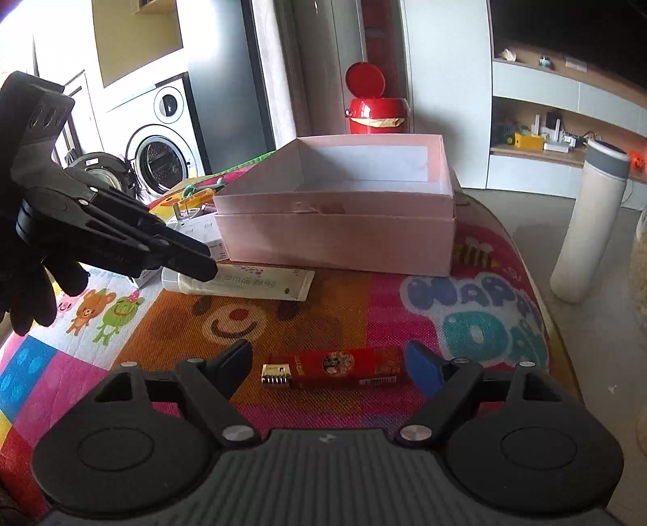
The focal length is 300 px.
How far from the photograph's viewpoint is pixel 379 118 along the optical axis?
1084 millimetres

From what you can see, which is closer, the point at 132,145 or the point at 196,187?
the point at 196,187

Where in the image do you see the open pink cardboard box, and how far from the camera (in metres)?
(336, 243), 0.241 metres

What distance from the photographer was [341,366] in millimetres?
167

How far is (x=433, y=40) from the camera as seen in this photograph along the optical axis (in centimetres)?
111.8

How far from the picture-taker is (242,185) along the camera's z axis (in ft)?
0.89

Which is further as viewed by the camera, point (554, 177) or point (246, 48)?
point (554, 177)

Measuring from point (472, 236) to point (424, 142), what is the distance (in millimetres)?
151

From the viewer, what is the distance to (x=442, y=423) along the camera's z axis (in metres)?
0.06

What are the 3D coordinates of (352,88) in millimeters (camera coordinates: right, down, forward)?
(105, -839, 1185)

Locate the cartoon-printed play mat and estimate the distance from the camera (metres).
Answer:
[324, 316], 0.218 metres

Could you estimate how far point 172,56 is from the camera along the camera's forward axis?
38.73 inches

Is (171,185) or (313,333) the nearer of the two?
(313,333)

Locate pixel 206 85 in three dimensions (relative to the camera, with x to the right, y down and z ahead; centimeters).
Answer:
(-53.8, -82.2, 106.0)

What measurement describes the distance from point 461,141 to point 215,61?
1309 mm

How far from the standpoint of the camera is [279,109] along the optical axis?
1107 millimetres

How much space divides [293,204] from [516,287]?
198mm

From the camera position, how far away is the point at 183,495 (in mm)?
36

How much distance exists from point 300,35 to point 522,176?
1448 millimetres
